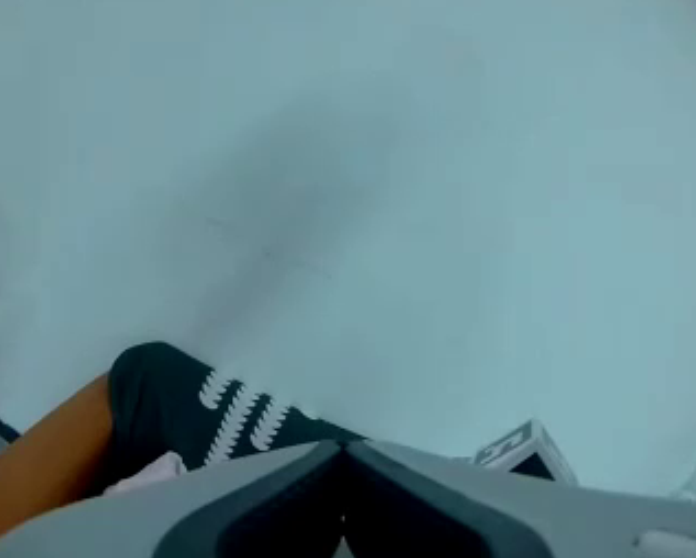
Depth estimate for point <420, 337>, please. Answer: about 67.8 cm
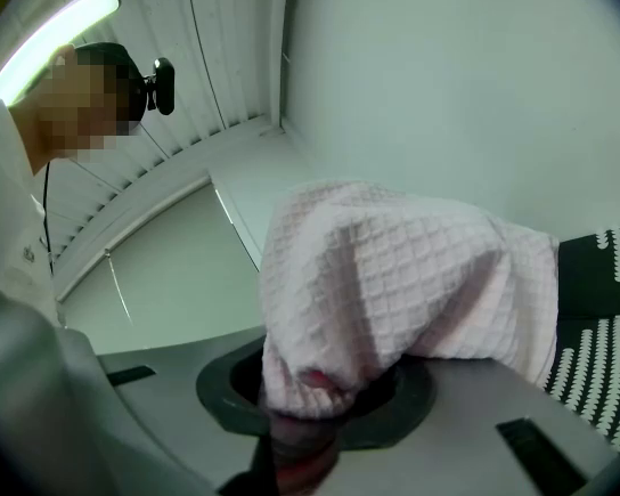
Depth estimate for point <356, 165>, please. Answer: about 124.8 cm
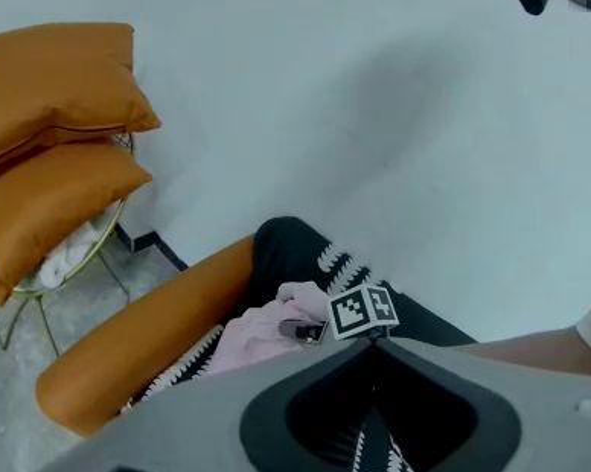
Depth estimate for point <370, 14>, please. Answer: about 39.7 cm
